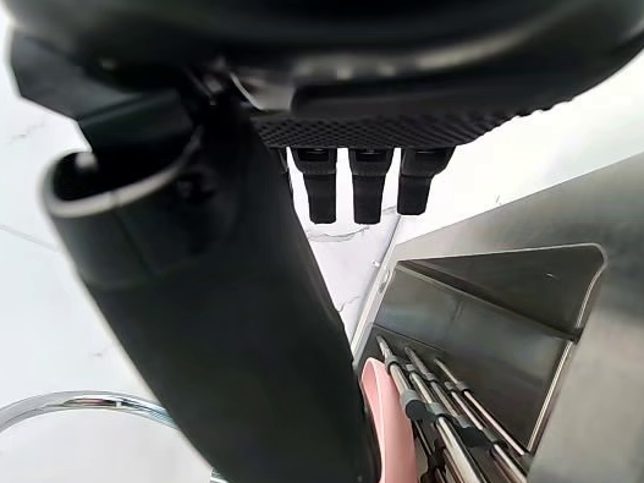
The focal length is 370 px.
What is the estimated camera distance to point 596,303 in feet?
0.212

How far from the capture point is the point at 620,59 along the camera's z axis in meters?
0.051

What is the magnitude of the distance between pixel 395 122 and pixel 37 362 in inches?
21.70

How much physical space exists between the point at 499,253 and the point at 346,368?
3.26 inches

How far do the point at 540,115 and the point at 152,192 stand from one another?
278 mm

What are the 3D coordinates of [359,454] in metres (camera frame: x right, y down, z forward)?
(0.008, 0.047, 0.081)

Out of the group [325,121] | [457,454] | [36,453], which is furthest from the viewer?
[36,453]

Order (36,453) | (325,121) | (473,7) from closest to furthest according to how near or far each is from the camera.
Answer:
(473,7) < (325,121) < (36,453)

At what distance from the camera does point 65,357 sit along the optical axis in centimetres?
46.7

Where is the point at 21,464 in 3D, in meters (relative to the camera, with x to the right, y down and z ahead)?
(-0.374, 0.277, 0.469)

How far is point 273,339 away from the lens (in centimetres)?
6.2

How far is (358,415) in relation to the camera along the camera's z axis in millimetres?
79

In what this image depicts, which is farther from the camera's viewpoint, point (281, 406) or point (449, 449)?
point (449, 449)

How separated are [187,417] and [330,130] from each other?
0.191 feet

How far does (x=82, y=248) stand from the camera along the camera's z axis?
0.170 ft

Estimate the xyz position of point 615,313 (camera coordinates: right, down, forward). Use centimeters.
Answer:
(4.7, 1.2, 5.7)

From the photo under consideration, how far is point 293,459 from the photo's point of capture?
0.072m

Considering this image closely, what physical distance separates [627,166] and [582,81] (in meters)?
0.034

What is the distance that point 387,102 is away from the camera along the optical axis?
0.061 meters

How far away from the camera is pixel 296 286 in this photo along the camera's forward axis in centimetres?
6.5

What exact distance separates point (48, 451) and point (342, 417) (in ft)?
1.942

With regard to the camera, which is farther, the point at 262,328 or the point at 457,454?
the point at 457,454

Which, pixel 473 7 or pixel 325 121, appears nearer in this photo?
pixel 473 7
